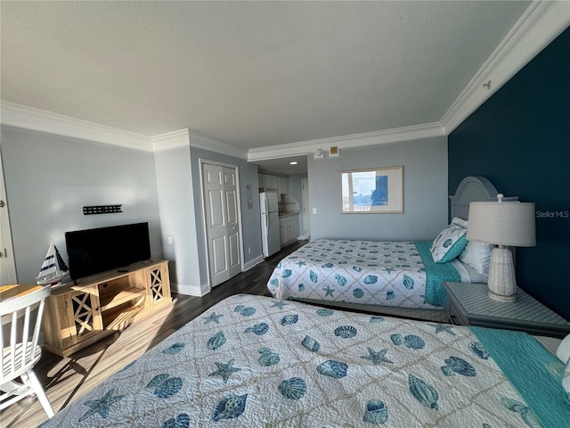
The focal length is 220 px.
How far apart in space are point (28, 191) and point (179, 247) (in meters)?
1.69

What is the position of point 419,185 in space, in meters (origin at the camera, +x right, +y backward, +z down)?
(2.15, -3.52, -0.46)

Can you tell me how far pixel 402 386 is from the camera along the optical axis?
0.82 m

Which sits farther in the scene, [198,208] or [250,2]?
[198,208]

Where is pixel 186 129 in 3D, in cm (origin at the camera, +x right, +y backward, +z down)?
(-136, -304, -116)

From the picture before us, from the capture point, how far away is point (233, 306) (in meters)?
1.50

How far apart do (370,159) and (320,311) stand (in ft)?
10.1

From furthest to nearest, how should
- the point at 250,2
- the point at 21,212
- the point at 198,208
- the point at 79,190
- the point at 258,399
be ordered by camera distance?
1. the point at 198,208
2. the point at 79,190
3. the point at 21,212
4. the point at 250,2
5. the point at 258,399

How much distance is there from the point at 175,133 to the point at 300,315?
9.87 feet

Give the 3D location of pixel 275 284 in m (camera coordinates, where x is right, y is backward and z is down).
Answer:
(-0.11, -2.49, 0.80)

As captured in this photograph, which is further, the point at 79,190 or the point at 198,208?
the point at 198,208

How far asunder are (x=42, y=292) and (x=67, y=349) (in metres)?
1.05

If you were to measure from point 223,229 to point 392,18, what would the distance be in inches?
132

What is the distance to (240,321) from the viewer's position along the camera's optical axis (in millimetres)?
1315

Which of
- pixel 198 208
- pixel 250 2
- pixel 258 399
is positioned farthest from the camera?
pixel 198 208

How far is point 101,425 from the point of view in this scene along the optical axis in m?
0.71

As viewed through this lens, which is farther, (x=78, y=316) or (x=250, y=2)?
(x=78, y=316)

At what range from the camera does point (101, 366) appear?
1.94 m

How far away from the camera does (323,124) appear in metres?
3.11

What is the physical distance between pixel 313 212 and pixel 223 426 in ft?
11.8

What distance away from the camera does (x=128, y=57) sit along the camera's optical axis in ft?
5.01

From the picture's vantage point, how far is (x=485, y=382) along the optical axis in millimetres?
815

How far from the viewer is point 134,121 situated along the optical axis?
105 inches
